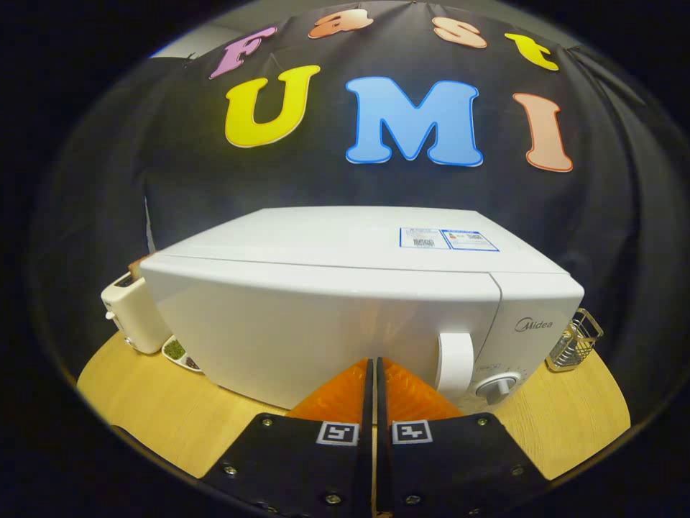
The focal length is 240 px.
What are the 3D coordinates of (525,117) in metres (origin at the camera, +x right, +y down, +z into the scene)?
(0.444, -0.441, 0.362)

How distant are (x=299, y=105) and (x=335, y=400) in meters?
0.712

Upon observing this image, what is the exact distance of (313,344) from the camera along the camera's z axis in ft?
0.491

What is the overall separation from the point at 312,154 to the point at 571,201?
724 millimetres

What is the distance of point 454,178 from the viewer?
0.493 metres

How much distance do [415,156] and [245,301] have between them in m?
0.525

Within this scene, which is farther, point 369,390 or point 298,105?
point 298,105

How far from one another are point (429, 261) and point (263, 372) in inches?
7.38

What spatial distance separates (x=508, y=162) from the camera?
43.3 cm

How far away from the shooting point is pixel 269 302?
0.140m

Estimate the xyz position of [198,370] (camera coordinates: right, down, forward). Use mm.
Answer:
(-264, 213, 304)

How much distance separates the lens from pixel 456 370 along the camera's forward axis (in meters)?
0.106

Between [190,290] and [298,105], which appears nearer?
[190,290]

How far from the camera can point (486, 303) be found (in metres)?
0.108

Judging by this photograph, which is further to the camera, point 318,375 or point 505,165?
point 505,165

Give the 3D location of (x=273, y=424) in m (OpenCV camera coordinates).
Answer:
(-0.031, 0.071, 0.065)

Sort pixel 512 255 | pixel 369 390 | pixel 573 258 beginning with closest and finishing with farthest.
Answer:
pixel 369 390 → pixel 512 255 → pixel 573 258

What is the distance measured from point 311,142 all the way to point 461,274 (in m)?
0.574

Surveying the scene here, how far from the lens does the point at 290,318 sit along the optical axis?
142mm

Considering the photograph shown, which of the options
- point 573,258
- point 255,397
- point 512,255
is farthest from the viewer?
point 573,258

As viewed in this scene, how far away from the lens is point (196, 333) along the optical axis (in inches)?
7.51

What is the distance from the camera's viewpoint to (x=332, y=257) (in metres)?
0.163

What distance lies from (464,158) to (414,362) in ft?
1.775
